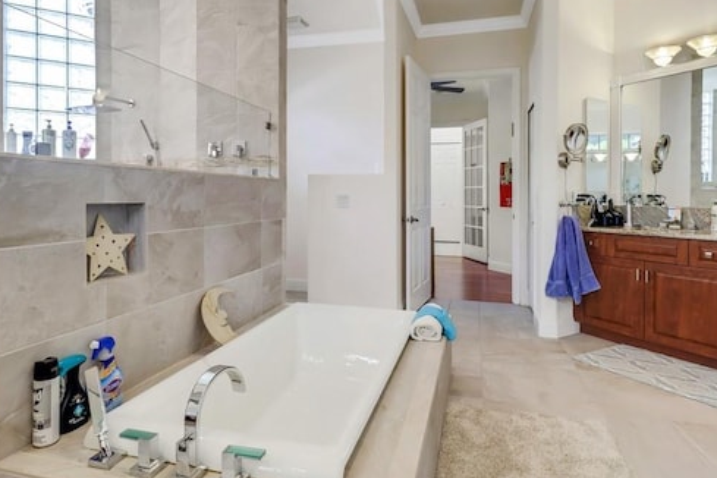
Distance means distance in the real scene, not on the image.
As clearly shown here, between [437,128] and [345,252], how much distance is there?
4935mm

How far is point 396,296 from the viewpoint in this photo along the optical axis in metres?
3.83

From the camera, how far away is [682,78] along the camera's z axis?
3523mm

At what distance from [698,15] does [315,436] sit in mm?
3896

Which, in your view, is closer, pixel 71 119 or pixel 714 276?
pixel 71 119

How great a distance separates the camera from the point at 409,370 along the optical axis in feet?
6.30

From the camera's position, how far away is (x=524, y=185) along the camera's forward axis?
4.64m

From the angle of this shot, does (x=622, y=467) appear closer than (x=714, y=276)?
Yes

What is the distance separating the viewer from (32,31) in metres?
1.89

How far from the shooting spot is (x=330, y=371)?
7.87 feet

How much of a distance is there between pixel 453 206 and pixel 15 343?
803 centimetres

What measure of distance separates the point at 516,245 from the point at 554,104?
5.42 feet

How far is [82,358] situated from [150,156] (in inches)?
56.3

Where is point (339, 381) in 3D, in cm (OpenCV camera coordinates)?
(-10, 72, 233)

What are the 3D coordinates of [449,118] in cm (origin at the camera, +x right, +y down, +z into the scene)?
(156, -210, 805)

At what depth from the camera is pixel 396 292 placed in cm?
384

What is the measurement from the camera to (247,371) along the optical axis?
1966 millimetres

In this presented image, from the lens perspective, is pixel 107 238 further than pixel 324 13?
No

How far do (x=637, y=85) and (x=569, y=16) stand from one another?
2.55 ft

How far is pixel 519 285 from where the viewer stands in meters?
4.71

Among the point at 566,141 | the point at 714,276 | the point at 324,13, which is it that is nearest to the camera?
the point at 714,276

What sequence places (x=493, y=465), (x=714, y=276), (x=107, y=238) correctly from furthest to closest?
1. (x=714, y=276)
2. (x=493, y=465)
3. (x=107, y=238)

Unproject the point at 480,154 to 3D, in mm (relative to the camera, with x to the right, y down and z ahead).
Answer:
(1900, -1331, 7343)
